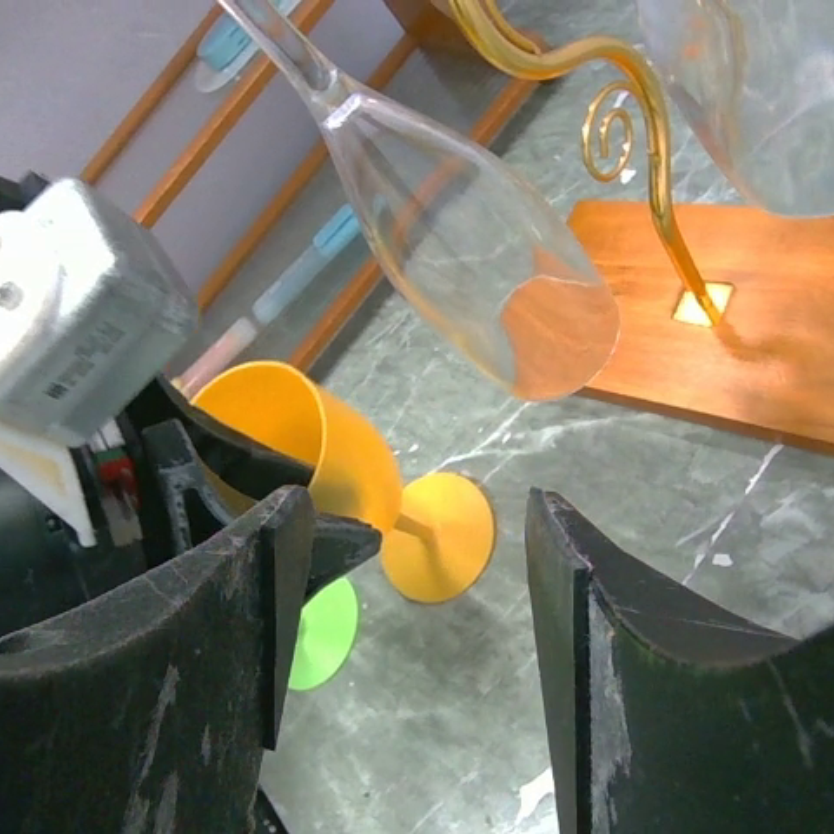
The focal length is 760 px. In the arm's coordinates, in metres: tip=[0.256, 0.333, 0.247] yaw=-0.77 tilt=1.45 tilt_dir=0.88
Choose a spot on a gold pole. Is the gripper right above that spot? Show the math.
Gold pole: at (492, 35)
Spot straight below the gripper: (729, 709)
Error right in the image ~ 0.015 m (as if seen from straight overhead; perspective puts the point's pixel left of the landing spot)
Error up in the image ~ 0.167 m
Image right, in the arm's axes = (cos(yaw), sin(yaw)) = (cos(-0.77), sin(-0.77)) = (0.718, -0.696)
Image up, in the arm's axes = (-sin(yaw), cos(yaw)) = (0.696, 0.718)
Move = error right * image right + error up * image up = 0.015 * (0.718, -0.696) + 0.167 * (0.696, 0.718) = (0.127, 0.109) m
Goal = tip + move = (0.256, 0.333) + (0.127, 0.109) = (0.383, 0.442) m
Distance to move = sqrt(0.127**2 + 0.109**2) = 0.167 m
Lined up (within 0.02 m)? 0.167 >= 0.02, so no
